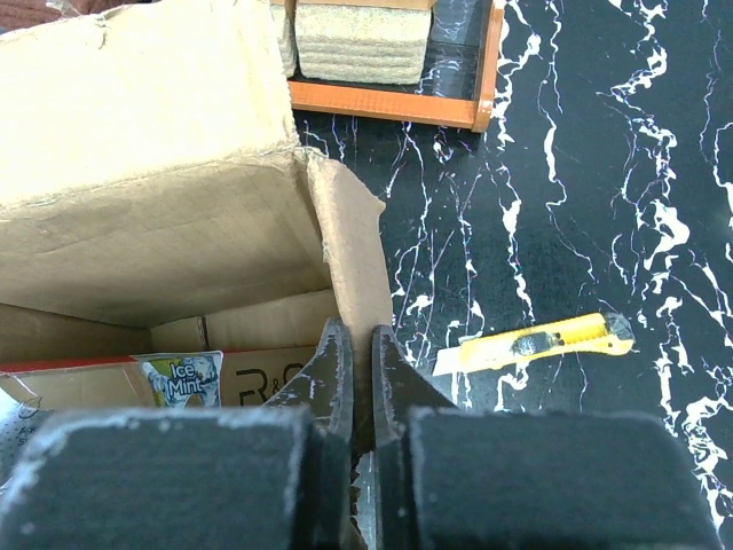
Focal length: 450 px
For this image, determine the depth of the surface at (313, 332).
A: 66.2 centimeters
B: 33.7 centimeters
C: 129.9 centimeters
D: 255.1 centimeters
B
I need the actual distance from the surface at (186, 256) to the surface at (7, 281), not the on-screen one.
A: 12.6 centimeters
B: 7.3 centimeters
B
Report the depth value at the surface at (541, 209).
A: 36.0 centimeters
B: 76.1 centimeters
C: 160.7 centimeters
A
